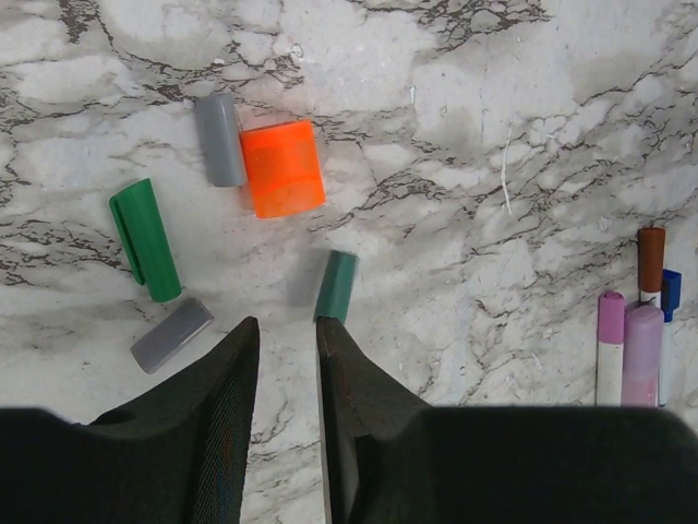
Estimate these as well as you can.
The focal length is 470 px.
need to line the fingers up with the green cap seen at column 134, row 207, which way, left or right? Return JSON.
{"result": "left"}

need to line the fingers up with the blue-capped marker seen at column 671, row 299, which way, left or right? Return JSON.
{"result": "right"}

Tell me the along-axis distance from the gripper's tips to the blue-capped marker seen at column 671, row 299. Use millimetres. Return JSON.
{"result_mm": 85}

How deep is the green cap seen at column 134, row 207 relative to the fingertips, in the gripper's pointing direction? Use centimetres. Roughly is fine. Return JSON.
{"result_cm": 3}

